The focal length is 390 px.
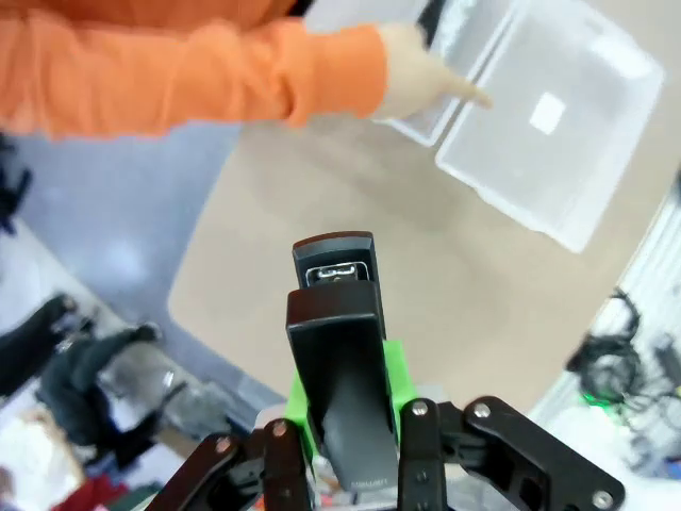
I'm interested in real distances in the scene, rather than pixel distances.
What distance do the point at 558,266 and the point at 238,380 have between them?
4.655ft

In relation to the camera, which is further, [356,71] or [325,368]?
[356,71]

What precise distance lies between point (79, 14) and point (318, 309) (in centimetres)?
42.4

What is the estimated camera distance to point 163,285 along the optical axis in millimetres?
1486

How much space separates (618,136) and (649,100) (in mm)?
79

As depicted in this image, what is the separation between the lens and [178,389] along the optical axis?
5.282 ft

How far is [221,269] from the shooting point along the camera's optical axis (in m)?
0.547

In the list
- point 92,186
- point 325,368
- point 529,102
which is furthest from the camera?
point 92,186

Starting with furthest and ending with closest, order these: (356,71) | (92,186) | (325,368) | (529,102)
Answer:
(92,186)
(529,102)
(356,71)
(325,368)

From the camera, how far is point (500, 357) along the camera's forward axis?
0.530m

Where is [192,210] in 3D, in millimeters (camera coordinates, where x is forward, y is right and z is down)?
(1391, -538, -204)

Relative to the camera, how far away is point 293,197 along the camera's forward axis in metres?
0.520

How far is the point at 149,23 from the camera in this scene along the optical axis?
37.7 cm

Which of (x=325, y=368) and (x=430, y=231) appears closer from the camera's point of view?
(x=325, y=368)

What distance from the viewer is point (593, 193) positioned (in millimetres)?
398

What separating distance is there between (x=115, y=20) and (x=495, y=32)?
1.505ft

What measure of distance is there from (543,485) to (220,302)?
0.530 meters

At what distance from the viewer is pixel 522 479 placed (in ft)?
0.266

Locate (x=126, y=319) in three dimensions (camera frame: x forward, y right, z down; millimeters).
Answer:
(1534, -922, 248)

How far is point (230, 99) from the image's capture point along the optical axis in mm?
275

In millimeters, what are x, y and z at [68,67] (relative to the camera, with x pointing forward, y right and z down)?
(245, -228, -169)

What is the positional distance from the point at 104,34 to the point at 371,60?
235 millimetres

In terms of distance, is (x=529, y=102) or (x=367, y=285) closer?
(x=367, y=285)
